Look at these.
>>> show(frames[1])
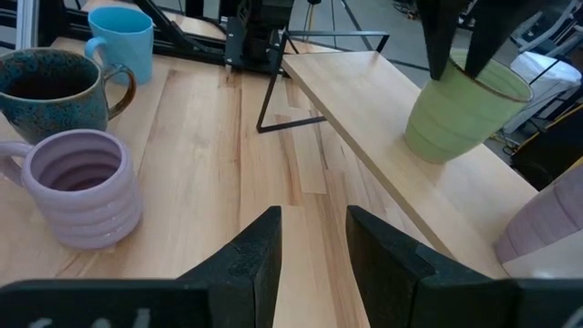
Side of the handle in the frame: left.
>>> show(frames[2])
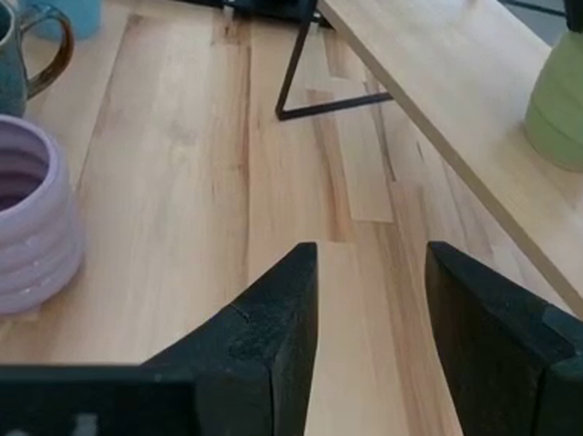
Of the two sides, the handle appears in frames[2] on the left.
